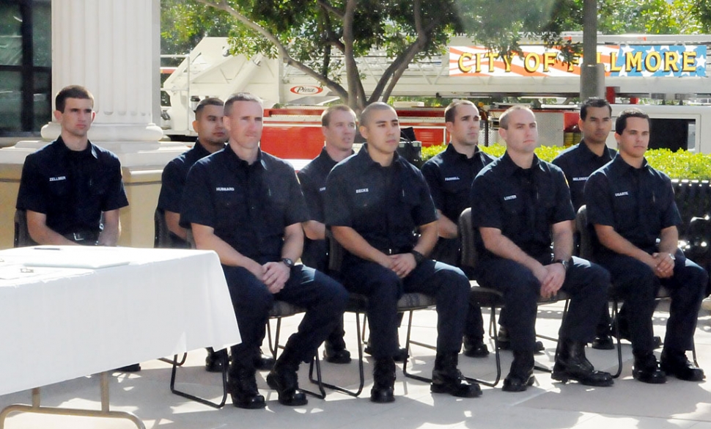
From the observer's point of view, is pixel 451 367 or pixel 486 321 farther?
pixel 486 321

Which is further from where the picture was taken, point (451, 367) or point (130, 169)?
point (130, 169)

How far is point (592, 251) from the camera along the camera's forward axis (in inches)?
268

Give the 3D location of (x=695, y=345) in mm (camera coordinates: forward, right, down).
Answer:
(7418, 2440, 935)

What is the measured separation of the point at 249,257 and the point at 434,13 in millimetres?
10912

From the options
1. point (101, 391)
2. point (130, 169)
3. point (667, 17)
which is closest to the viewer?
point (101, 391)

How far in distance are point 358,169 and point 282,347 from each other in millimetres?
1224

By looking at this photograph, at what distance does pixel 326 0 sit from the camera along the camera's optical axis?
16.6 meters

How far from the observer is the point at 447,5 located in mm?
15922

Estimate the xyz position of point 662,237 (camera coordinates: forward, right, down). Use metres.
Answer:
(6.66, 1.98, 0.15)

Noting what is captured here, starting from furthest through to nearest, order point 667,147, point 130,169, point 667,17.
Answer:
1. point 667,17
2. point 667,147
3. point 130,169

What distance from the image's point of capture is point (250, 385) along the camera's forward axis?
5.60 metres

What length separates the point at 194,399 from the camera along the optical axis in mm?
5789

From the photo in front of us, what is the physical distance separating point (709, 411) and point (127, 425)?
3086 millimetres

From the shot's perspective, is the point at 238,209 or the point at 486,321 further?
the point at 486,321

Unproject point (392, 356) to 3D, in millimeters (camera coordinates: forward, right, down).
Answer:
(5758, 206, 791)

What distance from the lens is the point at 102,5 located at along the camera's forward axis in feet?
28.0

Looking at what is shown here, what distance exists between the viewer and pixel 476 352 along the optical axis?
7148 mm

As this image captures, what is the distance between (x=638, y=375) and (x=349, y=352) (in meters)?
1.93

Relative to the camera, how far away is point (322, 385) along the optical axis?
5.93 meters

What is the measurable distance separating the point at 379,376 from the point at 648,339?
1.74m

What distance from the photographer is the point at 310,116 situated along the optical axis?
2377cm

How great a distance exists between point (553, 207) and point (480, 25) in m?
9.41
